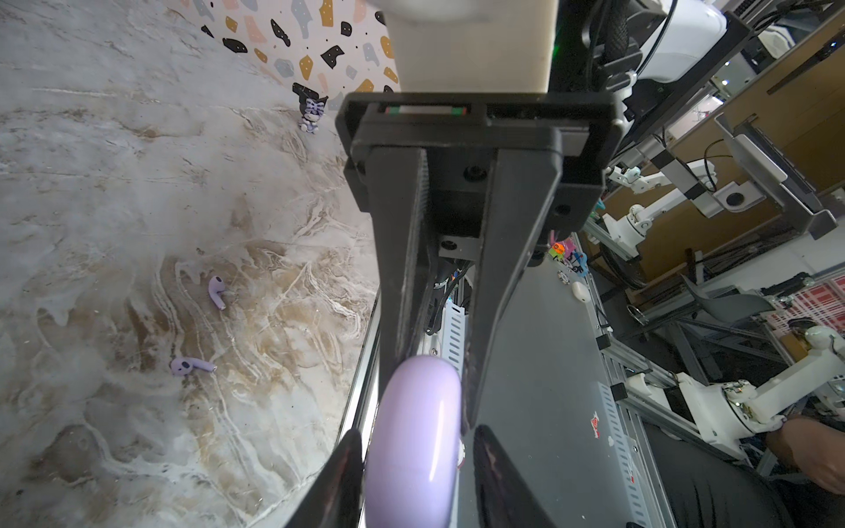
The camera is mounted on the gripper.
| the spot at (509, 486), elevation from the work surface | 266 millimeters |
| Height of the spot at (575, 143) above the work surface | 306 millimeters |
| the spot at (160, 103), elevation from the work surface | 0 millimeters |
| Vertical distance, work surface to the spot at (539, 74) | 312 millimeters |
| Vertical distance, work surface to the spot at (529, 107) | 304 millimeters |
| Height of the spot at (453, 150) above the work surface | 284 millimeters |
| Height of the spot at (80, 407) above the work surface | 0 millimeters |
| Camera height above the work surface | 323 millimeters |
